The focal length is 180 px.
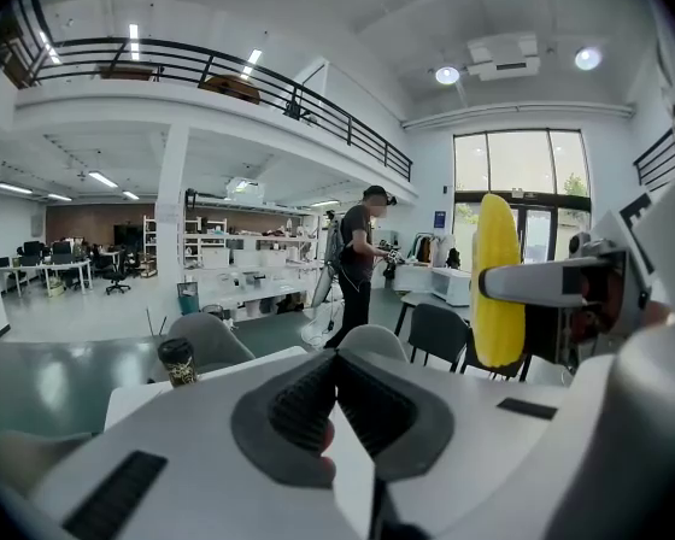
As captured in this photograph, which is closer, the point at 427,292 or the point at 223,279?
the point at 427,292

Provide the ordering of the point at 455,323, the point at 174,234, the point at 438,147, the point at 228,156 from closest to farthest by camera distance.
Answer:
the point at 455,323 < the point at 174,234 < the point at 228,156 < the point at 438,147

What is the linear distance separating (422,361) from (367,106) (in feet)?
16.041

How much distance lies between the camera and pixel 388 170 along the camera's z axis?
3457mm

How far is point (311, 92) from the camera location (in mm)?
2181

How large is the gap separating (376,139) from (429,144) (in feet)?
6.280

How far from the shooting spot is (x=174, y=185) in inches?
53.73

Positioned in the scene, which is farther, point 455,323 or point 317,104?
point 317,104

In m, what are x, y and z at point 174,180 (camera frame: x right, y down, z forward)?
(-1.684, -0.906, 1.349)

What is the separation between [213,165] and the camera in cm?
283.0

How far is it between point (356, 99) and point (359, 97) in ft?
0.610

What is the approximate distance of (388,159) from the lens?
12.704 ft

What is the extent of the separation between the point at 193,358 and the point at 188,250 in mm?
6700

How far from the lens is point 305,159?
234.4 cm

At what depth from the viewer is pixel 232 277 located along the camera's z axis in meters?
2.347

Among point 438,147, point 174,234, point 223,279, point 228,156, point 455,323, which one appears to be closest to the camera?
point 455,323

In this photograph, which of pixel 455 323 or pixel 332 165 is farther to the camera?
pixel 332 165

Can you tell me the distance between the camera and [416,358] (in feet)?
6.007

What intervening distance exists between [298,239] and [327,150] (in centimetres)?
146.8

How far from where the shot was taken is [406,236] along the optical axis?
4971 mm

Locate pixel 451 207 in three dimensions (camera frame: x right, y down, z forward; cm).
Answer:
(293.2, -155.9, 408.1)

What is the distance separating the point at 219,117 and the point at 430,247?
476.2 cm

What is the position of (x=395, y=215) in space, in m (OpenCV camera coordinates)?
(1.744, -1.618, 5.118)
